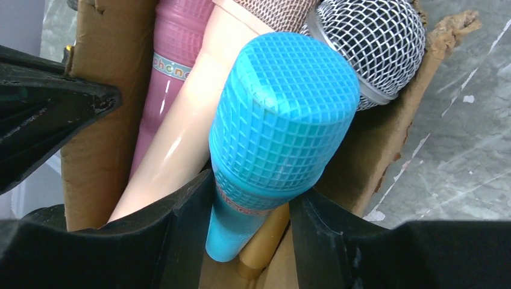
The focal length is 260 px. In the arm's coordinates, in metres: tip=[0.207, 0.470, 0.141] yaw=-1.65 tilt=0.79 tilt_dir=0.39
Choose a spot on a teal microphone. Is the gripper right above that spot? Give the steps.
Teal microphone: pixel (283, 115)
Spot straight below the gripper: (250, 176)
Gap right in the picture ≈ 0.042 m
Gap up in the picture ≈ 0.040 m
Picture right, in the arm's axes = (cos(yaw), sin(yaw)) = (cos(-1.65), sin(-1.65)) = (-0.079, -0.997)
Picture up, in the arm's axes = (-sin(yaw), cos(yaw)) = (0.997, -0.079)
Move = gap right * picture right + gap up * picture up = 0.042 * (-0.079, -0.997) + 0.040 * (0.997, -0.079) = (0.037, -0.045) m
Target = tip + move = (0.207, 0.470) + (0.037, -0.045) = (0.244, 0.425) m
Length of the move = sqrt(0.037^2 + (-0.045)^2) = 0.058 m
Lined up (within 0.02 m)? 0.058 >= 0.02, so no
